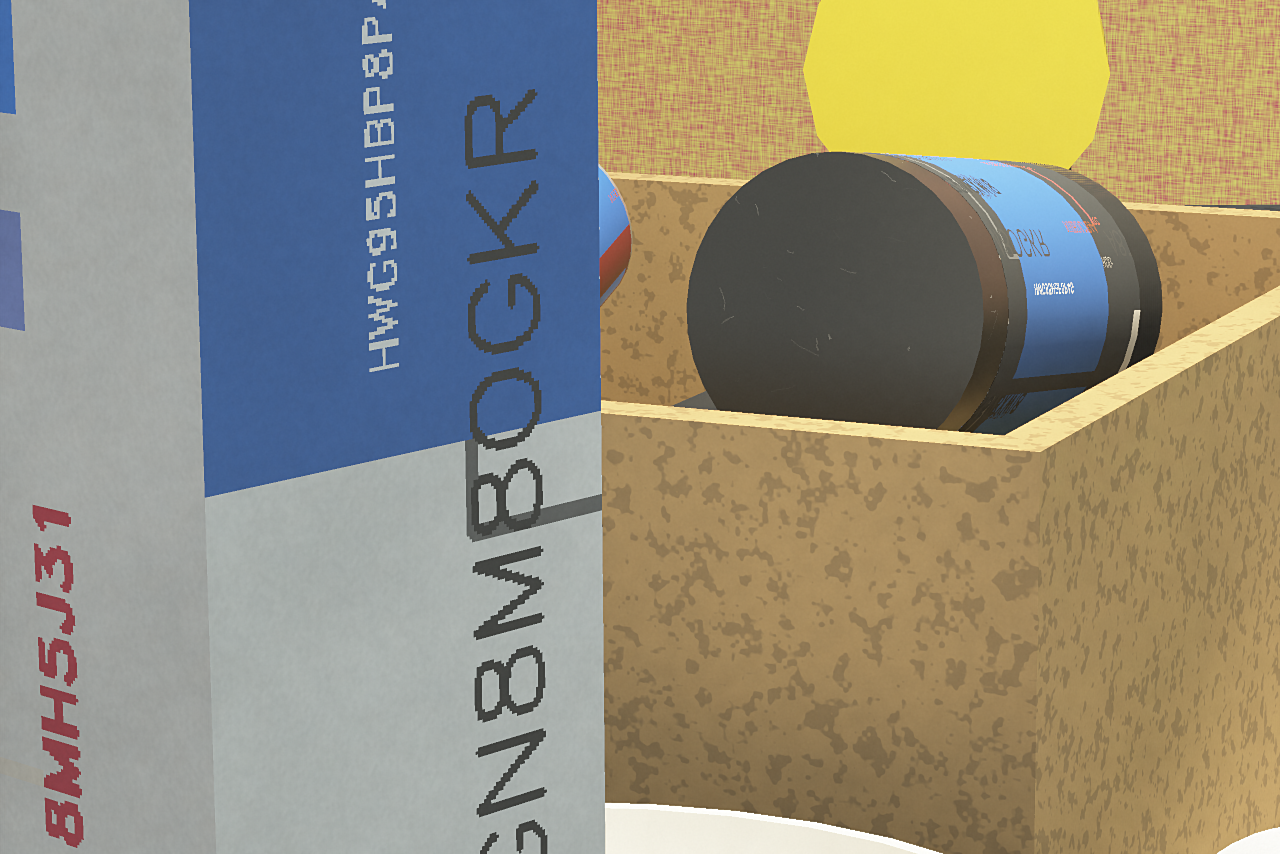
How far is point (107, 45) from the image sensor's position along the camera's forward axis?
383 mm

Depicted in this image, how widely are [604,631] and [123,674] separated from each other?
12.88 inches

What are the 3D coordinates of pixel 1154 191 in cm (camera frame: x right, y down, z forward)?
(58.2, -26.6, 423.6)

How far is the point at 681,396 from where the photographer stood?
3.379 ft

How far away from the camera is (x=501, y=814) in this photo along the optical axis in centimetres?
42.3

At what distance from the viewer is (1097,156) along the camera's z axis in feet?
13.964

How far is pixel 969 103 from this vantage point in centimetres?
118.4

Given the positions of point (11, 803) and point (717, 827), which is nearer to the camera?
point (11, 803)

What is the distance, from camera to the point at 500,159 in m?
0.409

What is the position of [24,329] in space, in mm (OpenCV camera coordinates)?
(-66, -10, 400)

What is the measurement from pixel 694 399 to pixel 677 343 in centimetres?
18.0

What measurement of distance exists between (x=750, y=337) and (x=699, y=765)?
0.355ft

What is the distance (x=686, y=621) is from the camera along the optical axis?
713 millimetres

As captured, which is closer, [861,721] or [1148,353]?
[861,721]

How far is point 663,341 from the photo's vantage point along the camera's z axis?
1.029 meters

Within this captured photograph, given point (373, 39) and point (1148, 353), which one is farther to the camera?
point (1148, 353)

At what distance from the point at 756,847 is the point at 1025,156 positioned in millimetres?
549
